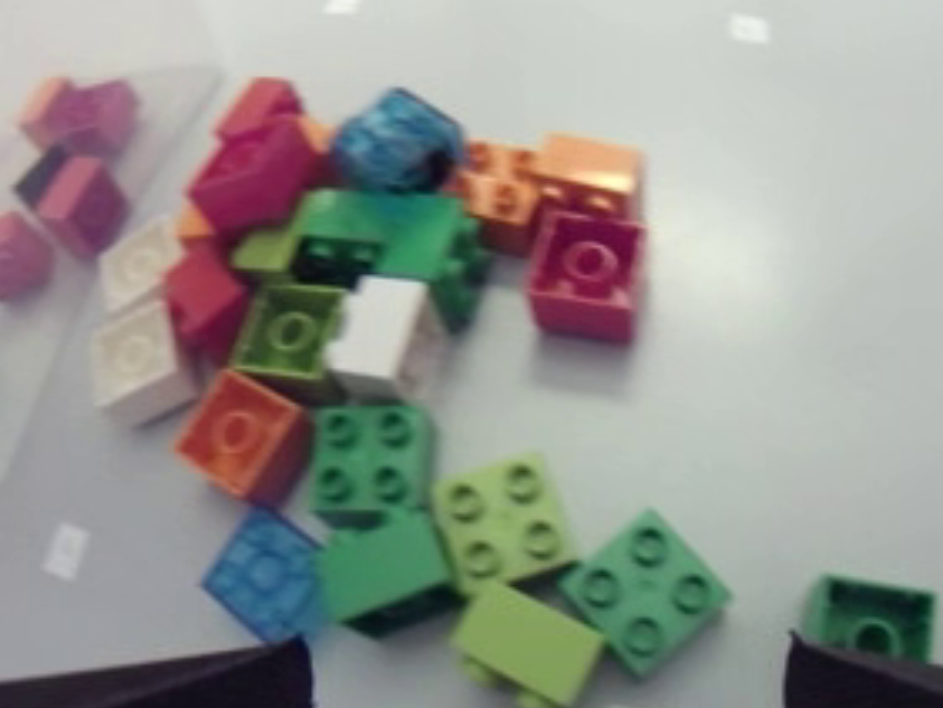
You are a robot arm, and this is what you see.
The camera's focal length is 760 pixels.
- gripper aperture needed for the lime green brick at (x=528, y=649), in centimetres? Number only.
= 2.1
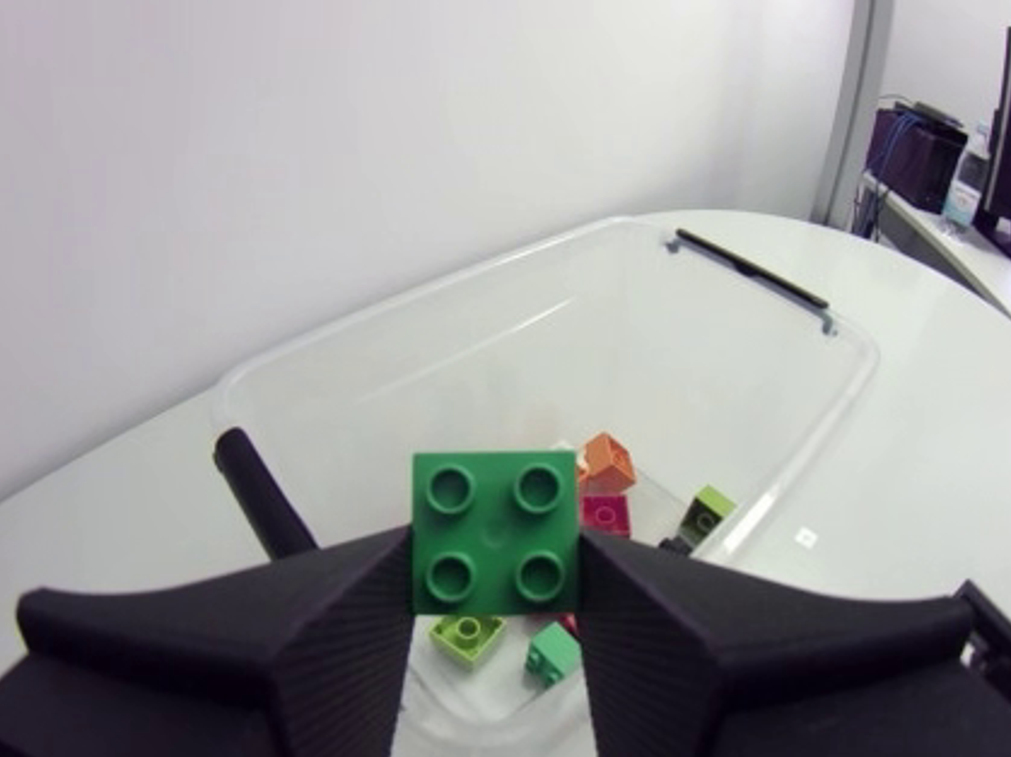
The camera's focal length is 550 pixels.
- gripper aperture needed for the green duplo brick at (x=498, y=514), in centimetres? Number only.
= 3.0
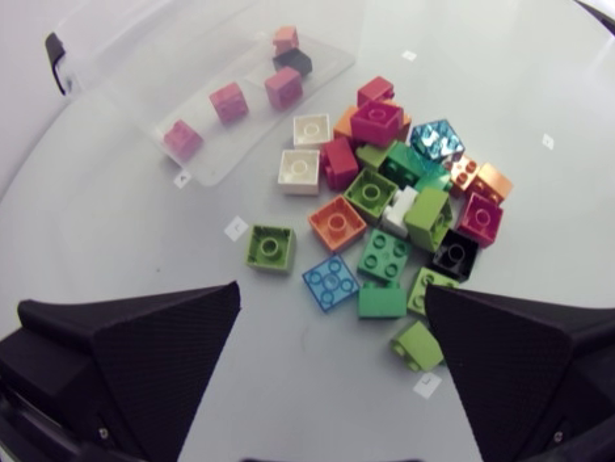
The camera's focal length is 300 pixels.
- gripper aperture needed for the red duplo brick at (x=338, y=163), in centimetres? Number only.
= 2.7
